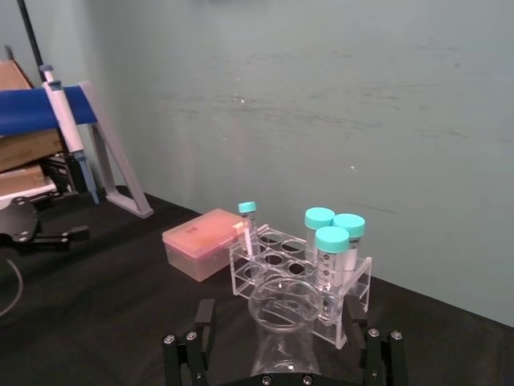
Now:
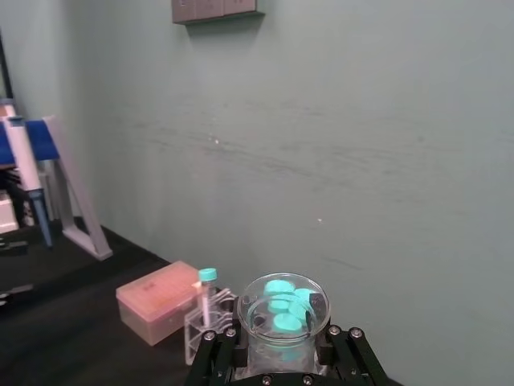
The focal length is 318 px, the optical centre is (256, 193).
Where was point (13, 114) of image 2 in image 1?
[52, 79]
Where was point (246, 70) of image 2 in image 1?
[268, 21]
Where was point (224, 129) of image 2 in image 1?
[249, 86]
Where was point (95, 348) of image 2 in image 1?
[148, 286]
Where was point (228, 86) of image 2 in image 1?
[250, 41]
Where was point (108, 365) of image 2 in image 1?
[161, 298]
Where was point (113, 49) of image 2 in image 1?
[134, 22]
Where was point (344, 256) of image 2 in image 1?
[380, 201]
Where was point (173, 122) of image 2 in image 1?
[198, 88]
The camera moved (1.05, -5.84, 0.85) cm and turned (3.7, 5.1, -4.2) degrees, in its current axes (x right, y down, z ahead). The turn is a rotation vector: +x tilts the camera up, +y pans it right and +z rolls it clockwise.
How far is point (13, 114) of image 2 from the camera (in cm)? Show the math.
Same point in image 1: (52, 79)
Lens distortion: small
With the camera's turn undone = (52, 79) rotated by (-3.7, -5.1, 4.2) degrees = (24, 79)
Disparity in y = 79 − 114 = -35 px
Pixels from centre = 79 − 193 = -114 px
Depth = (focal length × move down − pixels from centre × move ahead) / disparity = (318 × (-5.84) − (-114) × 0.85) / (-35) = (-1857.12 − (-96.9)) / (-35) = -1760.22 / (-35) = 50.3 cm
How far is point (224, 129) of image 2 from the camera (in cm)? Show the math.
Same point in image 1: (249, 86)
Lens distortion: small
With the camera's turn undone = (249, 86) rotated by (-3.7, -5.1, 4.2) degrees = (228, 107)
Disparity in y = 107 − 129 = -22 px
Pixels from centre = 107 − 193 = -86 px
Depth = (focal length × move down − pixels from centre × move ahead) / disparity = (318 × (-5.84) − (-86) × 0.85) / (-22) = (-1857.12 − (-73.1)) / (-22) = -1784.02 / (-22) = 81.1 cm
